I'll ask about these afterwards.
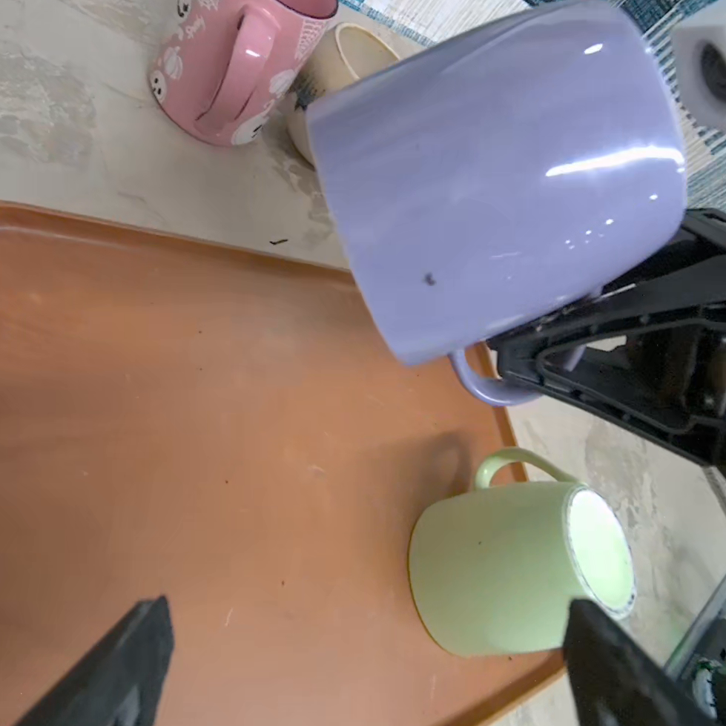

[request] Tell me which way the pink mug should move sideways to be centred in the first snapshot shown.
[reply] right
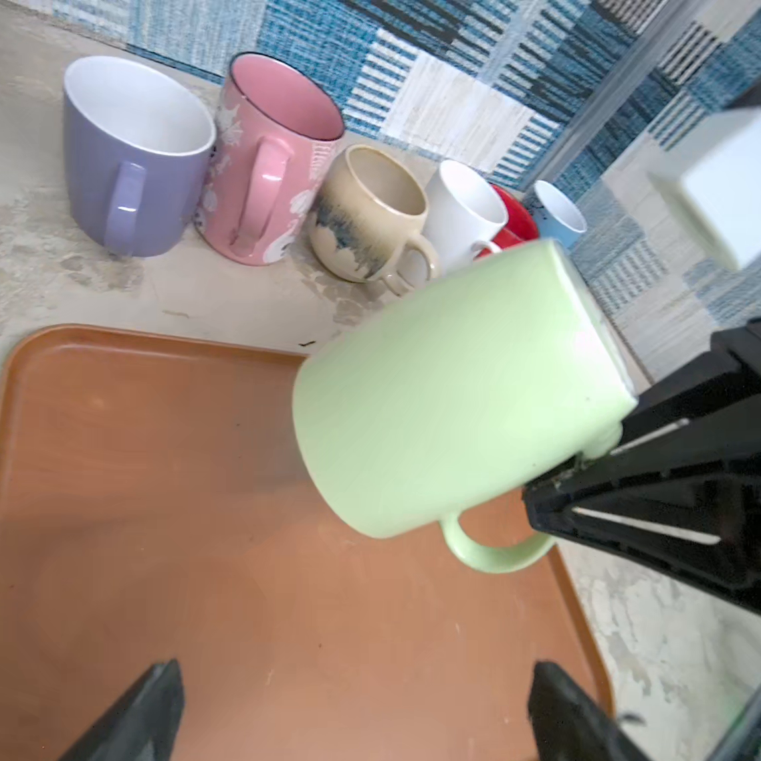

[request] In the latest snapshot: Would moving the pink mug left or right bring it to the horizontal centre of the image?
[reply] right
